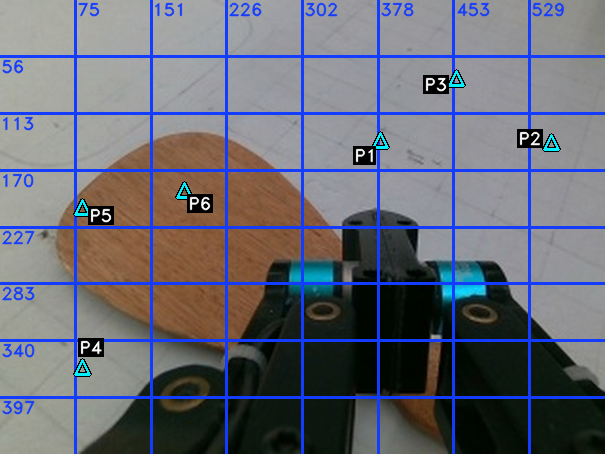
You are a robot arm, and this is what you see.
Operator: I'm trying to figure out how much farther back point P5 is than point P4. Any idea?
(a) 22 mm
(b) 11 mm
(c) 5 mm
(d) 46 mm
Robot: a
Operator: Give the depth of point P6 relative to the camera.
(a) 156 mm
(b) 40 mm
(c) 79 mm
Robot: a
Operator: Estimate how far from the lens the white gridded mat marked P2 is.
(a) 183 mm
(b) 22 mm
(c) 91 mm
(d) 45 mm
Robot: a
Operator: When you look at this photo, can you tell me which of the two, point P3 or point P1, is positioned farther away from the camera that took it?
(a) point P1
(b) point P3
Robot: b
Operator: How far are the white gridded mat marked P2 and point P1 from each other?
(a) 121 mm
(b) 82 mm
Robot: b
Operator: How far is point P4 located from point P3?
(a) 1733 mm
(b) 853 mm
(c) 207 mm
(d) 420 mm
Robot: c
